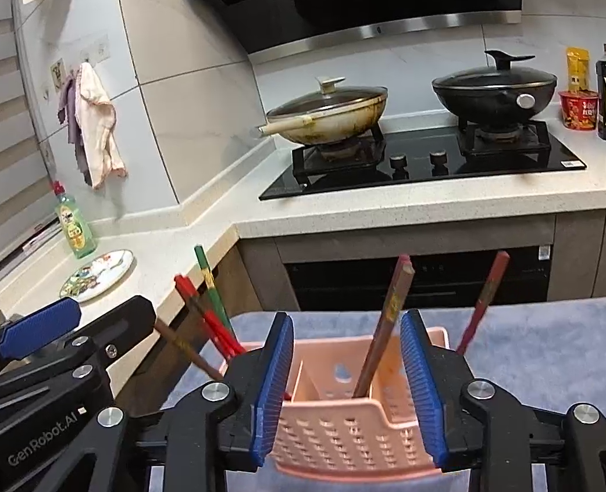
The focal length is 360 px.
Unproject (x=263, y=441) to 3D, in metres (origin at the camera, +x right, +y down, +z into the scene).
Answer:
(-0.010, 0.044, 0.073)

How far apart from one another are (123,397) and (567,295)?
2.936ft

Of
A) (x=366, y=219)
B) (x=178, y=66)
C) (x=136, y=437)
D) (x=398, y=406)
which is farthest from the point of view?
(x=178, y=66)

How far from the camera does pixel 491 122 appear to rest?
0.71 meters

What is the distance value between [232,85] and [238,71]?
80 millimetres

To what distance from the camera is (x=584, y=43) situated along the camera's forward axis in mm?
754

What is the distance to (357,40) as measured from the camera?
40.16 inches

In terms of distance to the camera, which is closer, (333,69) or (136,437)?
(136,437)

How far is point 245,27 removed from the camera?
97.7 centimetres

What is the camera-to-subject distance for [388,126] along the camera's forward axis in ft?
3.66

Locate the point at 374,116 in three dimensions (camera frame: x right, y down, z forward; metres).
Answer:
(0.170, -0.315, 0.824)

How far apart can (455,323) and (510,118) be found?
0.53 m

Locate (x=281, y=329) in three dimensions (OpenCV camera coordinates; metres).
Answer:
(-0.007, 0.027, 0.115)

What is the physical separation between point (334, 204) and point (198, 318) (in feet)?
1.60

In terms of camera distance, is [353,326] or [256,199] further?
[256,199]

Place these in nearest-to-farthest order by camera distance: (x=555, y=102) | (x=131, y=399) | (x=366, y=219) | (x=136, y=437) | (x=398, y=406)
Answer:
(x=136, y=437) < (x=398, y=406) < (x=131, y=399) < (x=366, y=219) < (x=555, y=102)

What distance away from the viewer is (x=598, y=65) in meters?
0.61

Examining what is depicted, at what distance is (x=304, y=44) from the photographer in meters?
1.02

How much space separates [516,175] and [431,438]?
0.71 metres

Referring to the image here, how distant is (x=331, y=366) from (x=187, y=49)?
0.90 m

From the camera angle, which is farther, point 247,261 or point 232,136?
point 232,136

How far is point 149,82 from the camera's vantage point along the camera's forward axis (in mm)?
725

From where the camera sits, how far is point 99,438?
64 mm
